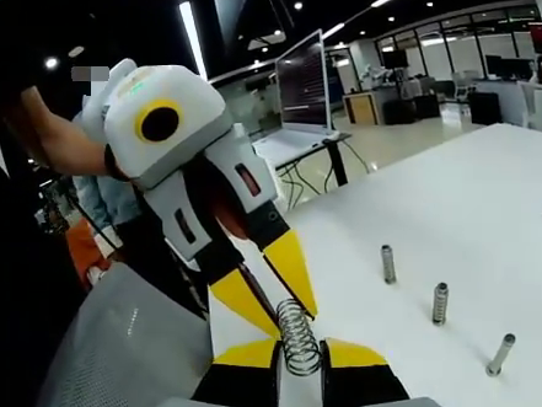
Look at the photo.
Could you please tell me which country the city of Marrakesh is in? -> Morocco
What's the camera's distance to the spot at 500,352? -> 12.3 centimeters
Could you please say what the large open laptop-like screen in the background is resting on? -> A table
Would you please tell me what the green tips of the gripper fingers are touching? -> The gripper fingertips are actually yellow, not green, and they are at the coiled spring.
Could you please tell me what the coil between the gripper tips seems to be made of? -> It seems to be made of metal wire.
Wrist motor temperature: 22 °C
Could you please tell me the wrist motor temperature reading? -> The wrist motor temperature is 22 °C.
